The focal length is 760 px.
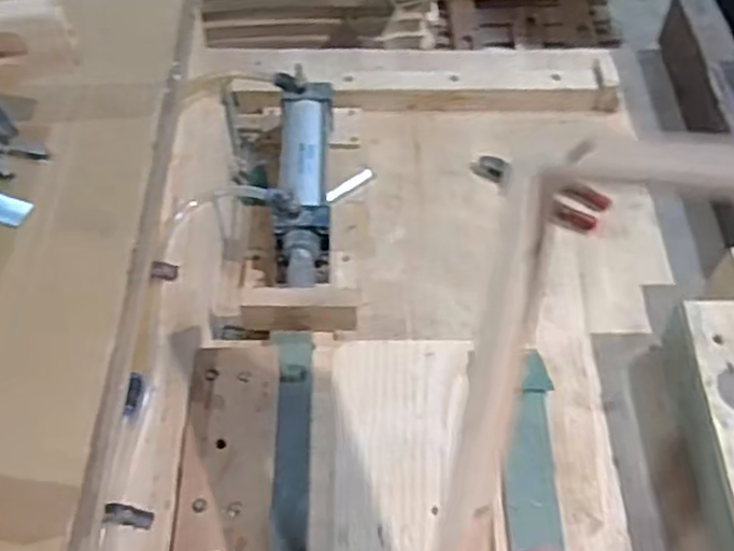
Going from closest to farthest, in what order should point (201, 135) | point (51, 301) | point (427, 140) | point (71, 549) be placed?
point (71, 549), point (51, 301), point (201, 135), point (427, 140)

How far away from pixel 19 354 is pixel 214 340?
0.21 m

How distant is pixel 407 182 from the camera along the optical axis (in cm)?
90.2

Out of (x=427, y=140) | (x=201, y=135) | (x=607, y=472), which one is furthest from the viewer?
(x=427, y=140)

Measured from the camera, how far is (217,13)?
4.074ft

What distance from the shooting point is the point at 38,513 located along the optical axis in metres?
0.50

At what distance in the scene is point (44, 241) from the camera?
0.65 metres

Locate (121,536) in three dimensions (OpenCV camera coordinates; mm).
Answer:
(-195, 207, 573)

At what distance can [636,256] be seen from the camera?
2.837ft

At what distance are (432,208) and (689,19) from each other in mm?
390

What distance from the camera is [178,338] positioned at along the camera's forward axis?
0.69m

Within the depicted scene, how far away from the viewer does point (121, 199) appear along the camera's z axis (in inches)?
26.42

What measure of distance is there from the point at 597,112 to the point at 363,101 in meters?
0.29

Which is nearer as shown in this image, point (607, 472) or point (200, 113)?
point (607, 472)

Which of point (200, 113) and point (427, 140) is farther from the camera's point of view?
point (427, 140)

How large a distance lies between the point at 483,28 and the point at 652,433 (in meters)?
1.40

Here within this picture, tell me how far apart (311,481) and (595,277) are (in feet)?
1.28

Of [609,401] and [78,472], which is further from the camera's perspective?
[609,401]

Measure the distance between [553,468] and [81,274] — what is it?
1.491ft

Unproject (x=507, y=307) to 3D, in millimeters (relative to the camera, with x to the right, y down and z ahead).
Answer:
(81, 20, 452)

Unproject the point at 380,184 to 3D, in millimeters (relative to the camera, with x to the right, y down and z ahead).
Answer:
(12, -104, 908)

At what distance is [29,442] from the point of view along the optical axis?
532 mm

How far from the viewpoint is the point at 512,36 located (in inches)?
75.85
